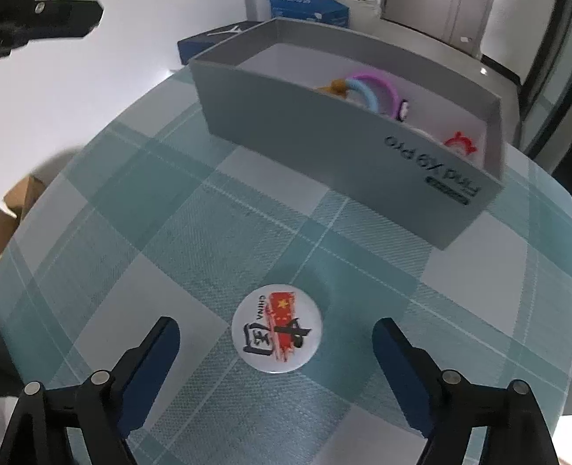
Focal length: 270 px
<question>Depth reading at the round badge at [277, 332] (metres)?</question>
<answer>0.115 meters</answer>
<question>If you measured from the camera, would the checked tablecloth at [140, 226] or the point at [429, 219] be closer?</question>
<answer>the point at [429, 219]</answer>
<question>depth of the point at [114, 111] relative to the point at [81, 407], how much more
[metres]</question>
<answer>0.675 meters</answer>
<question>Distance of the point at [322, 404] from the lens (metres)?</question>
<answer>0.103 meters</answer>
